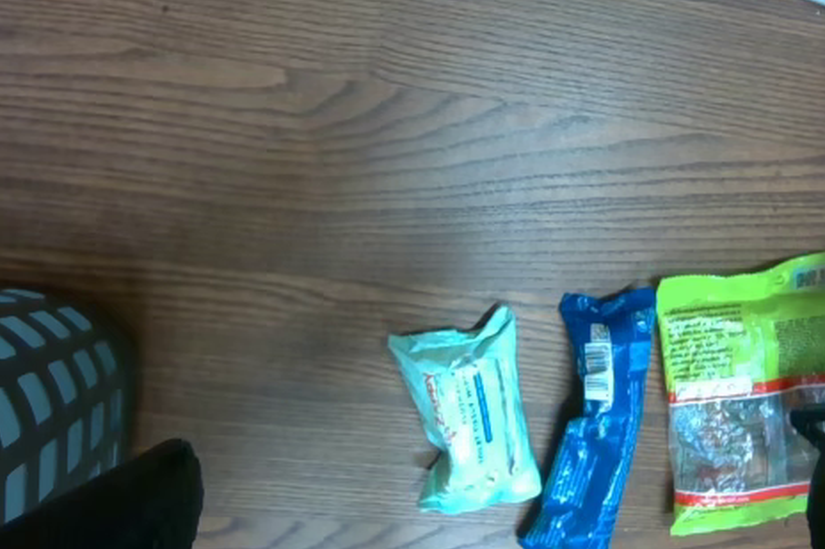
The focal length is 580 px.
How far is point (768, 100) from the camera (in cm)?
38.3
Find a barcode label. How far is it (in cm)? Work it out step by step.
Position in the image: (598, 349)
Edges: (599, 342), (599, 400)
Size in the image = 400 - 342 = 58 px
Actual size: about 3.6 cm
Depth = focal length * actual size / size in the image = 580 * 3.6 / 58 = 36.0 cm
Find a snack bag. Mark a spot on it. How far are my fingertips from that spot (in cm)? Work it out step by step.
Where the fingertips would meet: pixel (490, 474), depth: about 9.5 cm
Snack bag: pixel (752, 327), depth: about 39.6 cm
Ahead = object depth - fingertip depth = 39.6 - 9.5 = 30.1 cm
Right of the fingertips: about 17.7 cm
Down from the fingertips: about 0.6 cm
Total distance = sqrt(ahead^2 + right^2 + down^2) = sqrt(30.1^2 + 17.7^2 + 0.6^2) = 34.9 cm
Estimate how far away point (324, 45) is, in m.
0.34
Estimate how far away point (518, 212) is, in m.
0.37
